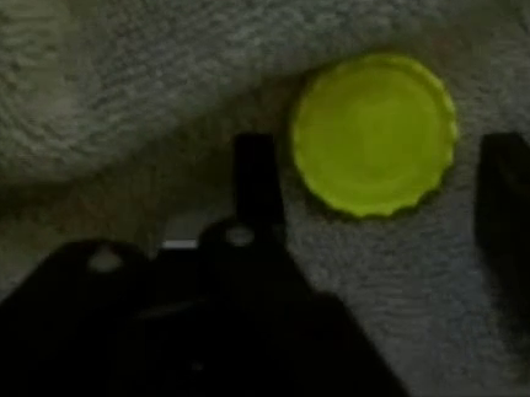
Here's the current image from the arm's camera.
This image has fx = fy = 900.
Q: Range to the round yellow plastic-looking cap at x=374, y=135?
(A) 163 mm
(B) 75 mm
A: A
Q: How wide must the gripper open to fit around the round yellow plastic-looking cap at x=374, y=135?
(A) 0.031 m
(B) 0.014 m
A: A
